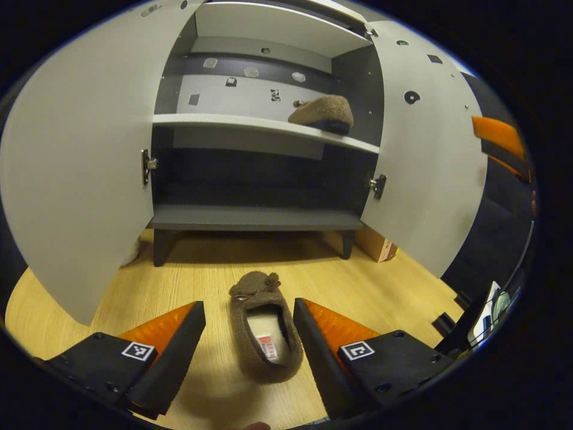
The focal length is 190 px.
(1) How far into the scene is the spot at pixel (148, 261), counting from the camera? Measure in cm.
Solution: 32.4 cm
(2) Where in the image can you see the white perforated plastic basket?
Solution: There isn't a white perforated plastic basket in this view.
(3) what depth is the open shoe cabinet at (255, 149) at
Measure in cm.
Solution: 61.4 cm
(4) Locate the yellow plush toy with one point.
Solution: I don't see any yellow plush toy in this image.
